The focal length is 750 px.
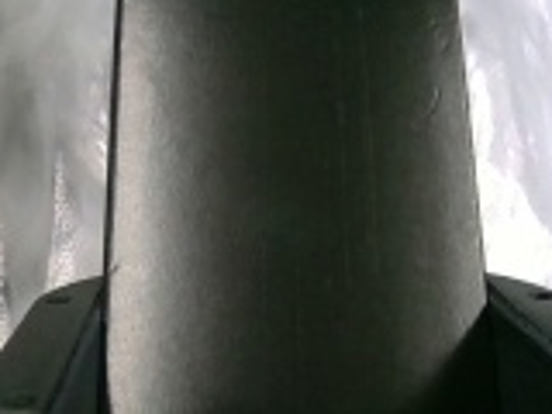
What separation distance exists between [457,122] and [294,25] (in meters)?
0.025

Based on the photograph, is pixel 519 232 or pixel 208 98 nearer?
pixel 208 98

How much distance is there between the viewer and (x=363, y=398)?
8.5 cm

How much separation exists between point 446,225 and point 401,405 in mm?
23

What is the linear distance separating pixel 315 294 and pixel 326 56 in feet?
0.105

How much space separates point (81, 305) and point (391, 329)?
3.6cm

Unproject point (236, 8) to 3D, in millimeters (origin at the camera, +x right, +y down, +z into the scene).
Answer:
(-5, -26, 101)

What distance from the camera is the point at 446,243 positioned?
93 mm

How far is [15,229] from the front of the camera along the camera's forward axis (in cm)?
18.5

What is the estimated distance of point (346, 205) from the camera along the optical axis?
9.3 cm

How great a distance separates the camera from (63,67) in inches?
8.08

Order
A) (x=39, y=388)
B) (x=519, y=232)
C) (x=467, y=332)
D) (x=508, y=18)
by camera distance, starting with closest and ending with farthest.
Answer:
(x=39, y=388) < (x=467, y=332) < (x=519, y=232) < (x=508, y=18)

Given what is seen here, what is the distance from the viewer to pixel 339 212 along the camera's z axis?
0.093m

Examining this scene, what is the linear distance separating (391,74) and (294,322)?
0.036 meters

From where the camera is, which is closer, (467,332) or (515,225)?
(467,332)

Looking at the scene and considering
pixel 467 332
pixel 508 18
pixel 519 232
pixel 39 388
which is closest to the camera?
pixel 39 388

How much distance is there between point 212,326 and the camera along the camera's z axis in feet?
0.283

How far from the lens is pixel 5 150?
18.6 centimetres

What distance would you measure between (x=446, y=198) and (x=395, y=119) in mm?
12

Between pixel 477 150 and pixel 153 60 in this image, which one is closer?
pixel 153 60

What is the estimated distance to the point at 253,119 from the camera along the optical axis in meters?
0.096

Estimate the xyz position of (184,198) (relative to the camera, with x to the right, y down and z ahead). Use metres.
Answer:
(-0.011, -0.001, 0.091)

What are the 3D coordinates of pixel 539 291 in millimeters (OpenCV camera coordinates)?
(32, 11, 94)
